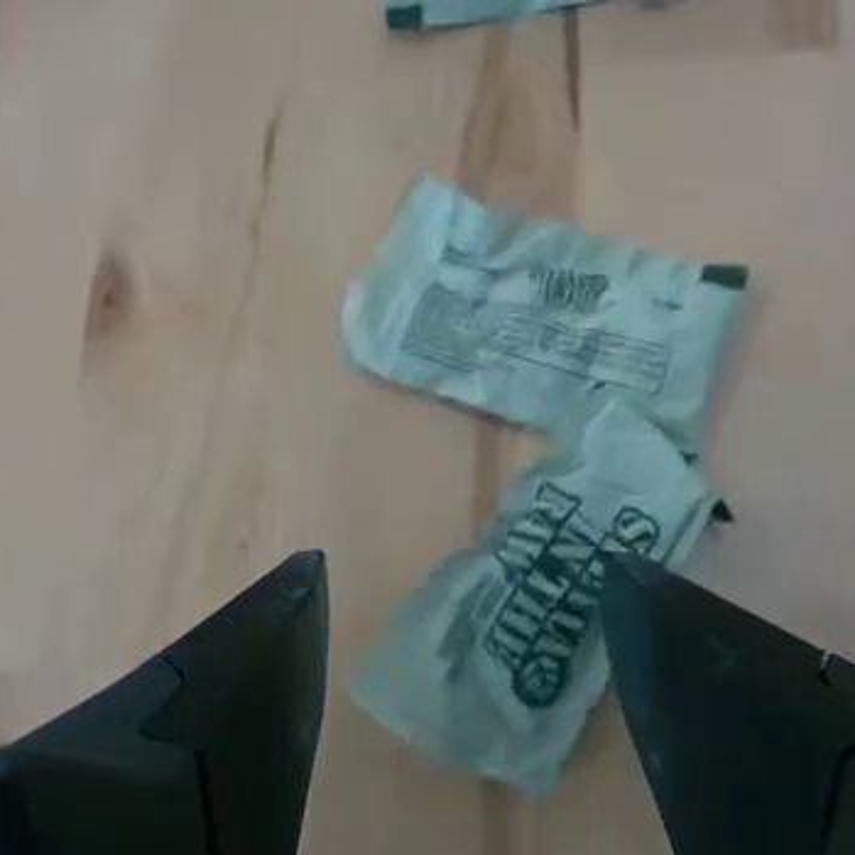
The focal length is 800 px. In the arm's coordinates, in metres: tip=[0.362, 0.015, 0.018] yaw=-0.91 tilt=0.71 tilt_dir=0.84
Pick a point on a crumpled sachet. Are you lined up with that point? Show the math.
Crumpled sachet: pixel (525, 623)
Spot straight below the gripper: (472, 595)
Offset right in the picture ≈ 0.008 m
Offset up in the picture ≈ -0.003 m
Picture right, in the arm's axes = (cos(yaw), sin(yaw)) = (cos(-0.91), sin(-0.91)) = (0.614, -0.790)
Picture up, in the arm's axes = (-sin(yaw), cos(yaw)) = (0.790, 0.614)
Move = offset right × picture right + offset up × picture up = 0.008 × (0.614, -0.790) + (-0.003) × (0.790, 0.614) = (0.003, -0.008) m
Target = tip + move = (0.362, 0.015) + (0.003, -0.008) = (0.365, 0.007) m
Length of the move = √(0.003² + (-0.008)²) = 0.009 m
Lined up (within 0.02 m)? 0.009 < 0.02, so yes
